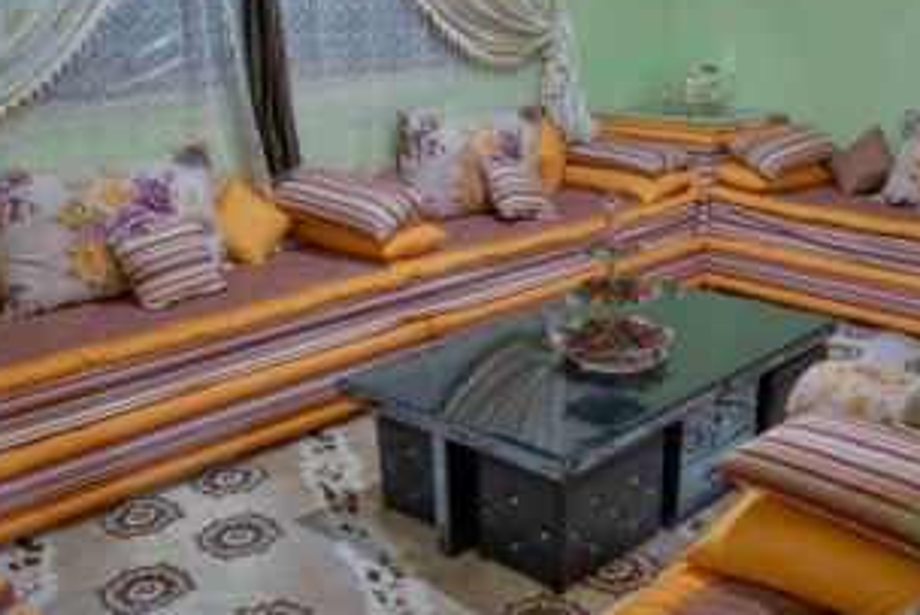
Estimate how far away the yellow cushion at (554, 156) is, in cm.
480.5
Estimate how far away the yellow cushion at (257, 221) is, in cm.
375.8
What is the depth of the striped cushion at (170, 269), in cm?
329.3
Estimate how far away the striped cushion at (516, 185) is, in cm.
435.2
